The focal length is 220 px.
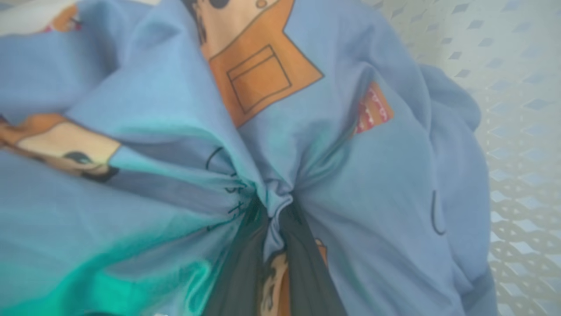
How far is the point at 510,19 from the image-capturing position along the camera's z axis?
0.161 metres
